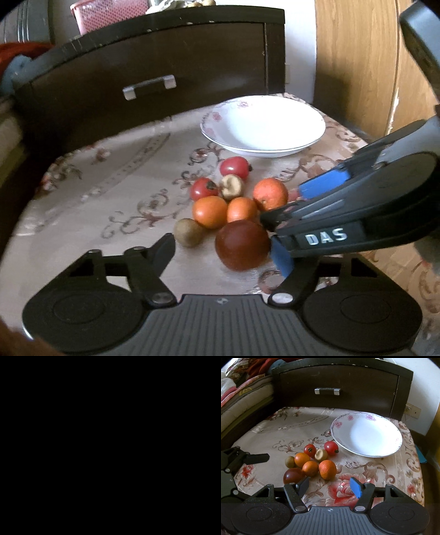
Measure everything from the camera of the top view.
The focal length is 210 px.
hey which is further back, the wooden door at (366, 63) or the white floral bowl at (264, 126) From the camera's viewpoint, the farther of the wooden door at (366, 63) and the white floral bowl at (264, 126) is the wooden door.
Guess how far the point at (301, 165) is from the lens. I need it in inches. The depth of the point at (301, 165) is 9 inches.
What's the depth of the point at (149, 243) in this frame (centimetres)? From the viewpoint of this photo, the point at (149, 243) is 18 centimetres away.
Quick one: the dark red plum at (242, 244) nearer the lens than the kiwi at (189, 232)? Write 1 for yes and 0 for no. 1
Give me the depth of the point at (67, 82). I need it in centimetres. The distance from the camera to the point at (67, 82) is 23 centimetres.
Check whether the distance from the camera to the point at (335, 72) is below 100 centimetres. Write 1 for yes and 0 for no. 1
